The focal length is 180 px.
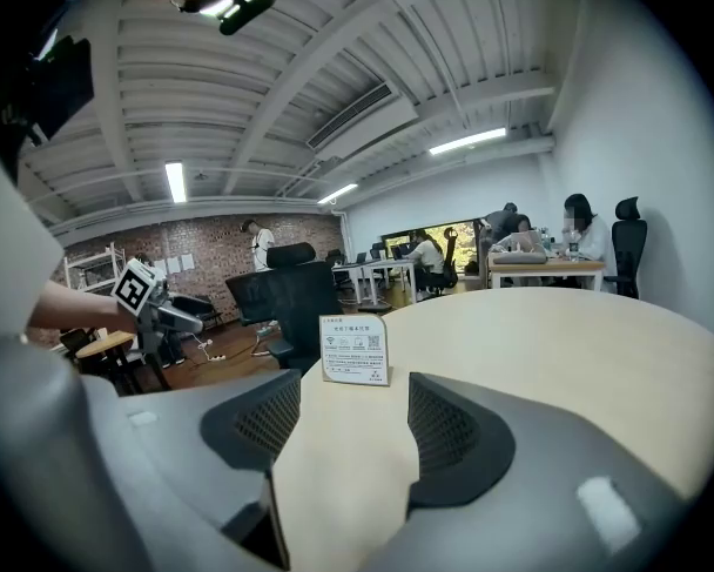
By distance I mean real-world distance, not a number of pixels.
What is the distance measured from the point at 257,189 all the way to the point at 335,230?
8.359 ft

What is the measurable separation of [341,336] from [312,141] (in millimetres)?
2759

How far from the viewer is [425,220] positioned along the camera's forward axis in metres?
3.927

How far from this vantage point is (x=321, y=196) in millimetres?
4650

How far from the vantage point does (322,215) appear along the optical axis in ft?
16.552

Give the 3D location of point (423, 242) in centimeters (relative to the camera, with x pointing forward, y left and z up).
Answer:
(218.1, -85.1, 55.8)

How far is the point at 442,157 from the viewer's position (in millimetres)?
2738

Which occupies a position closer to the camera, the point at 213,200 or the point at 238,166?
the point at 238,166

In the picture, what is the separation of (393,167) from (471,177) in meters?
1.706

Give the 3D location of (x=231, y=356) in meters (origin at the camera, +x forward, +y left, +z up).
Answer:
(1.856, 1.552, -0.877)

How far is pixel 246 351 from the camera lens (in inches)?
77.15

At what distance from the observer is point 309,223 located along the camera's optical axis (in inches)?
185.78

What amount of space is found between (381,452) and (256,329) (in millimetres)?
3075

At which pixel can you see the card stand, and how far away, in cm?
(355, 349), 28.7 cm

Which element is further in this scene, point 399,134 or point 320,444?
point 399,134

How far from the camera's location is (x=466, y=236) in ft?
11.718

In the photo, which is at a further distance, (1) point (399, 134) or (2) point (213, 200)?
(2) point (213, 200)

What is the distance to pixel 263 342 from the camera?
2159 mm
